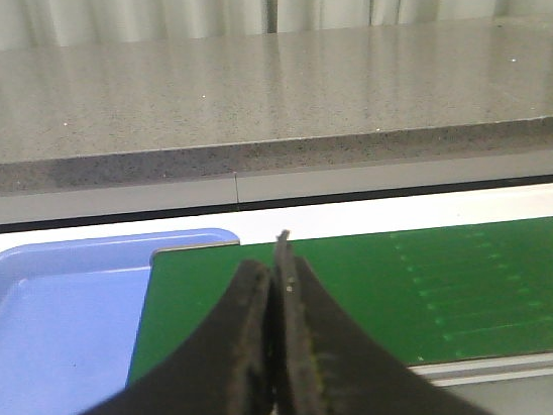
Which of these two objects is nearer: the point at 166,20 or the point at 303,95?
the point at 303,95

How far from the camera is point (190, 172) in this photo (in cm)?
59.1

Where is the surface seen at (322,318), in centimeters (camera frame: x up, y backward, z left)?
(-1.8, -8.4, -0.8)

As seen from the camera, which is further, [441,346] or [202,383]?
[441,346]

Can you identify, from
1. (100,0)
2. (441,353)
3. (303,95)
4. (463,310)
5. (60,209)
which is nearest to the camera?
(441,353)

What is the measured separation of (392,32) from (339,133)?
23.39 inches

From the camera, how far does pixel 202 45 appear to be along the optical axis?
1051 millimetres

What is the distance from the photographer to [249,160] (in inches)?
23.24

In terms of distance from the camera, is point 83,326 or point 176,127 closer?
point 83,326

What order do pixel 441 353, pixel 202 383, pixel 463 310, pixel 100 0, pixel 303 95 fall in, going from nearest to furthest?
pixel 202 383
pixel 441 353
pixel 463 310
pixel 303 95
pixel 100 0

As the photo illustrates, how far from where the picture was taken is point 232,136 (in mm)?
593

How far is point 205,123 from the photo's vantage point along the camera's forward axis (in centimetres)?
63.7

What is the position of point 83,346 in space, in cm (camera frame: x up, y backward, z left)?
(-11.9, -43.5, 16.5)

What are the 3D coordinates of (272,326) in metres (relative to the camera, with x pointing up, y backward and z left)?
(-0.025, -0.105, 0.001)

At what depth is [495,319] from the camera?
351 millimetres

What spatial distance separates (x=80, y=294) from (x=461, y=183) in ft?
1.531

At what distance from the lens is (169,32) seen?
1113 mm

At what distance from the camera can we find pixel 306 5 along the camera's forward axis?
3.647ft

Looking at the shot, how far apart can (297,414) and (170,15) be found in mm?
1156

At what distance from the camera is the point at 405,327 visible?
35.0 centimetres

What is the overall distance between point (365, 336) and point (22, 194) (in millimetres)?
594

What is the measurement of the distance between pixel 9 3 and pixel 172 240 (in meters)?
0.852
